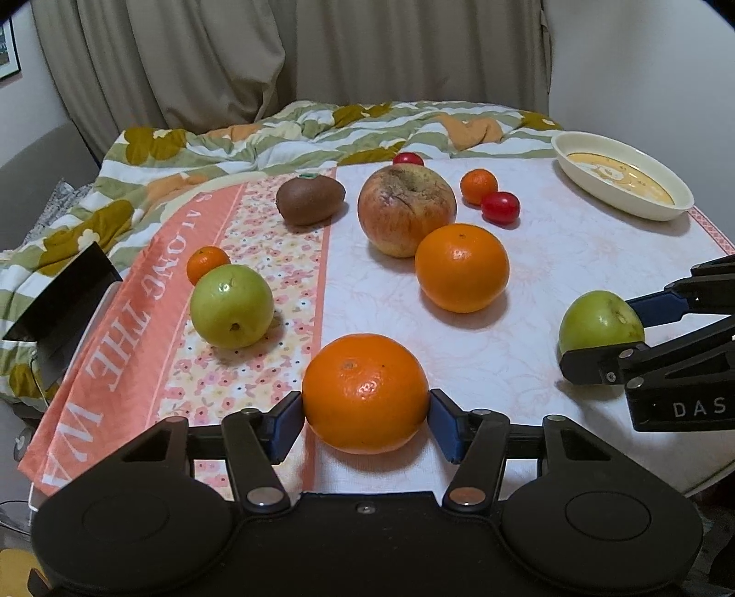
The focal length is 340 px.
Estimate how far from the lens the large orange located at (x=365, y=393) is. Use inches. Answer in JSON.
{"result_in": 5.1}
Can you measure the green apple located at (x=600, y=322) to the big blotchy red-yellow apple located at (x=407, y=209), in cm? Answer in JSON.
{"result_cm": 13.5}
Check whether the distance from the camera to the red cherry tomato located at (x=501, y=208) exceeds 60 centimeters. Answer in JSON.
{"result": false}
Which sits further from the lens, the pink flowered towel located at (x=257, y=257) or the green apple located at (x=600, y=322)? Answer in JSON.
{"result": "pink flowered towel"}
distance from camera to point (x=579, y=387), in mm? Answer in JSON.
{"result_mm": 169}
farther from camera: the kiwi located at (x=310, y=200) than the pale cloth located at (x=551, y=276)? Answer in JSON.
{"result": true}
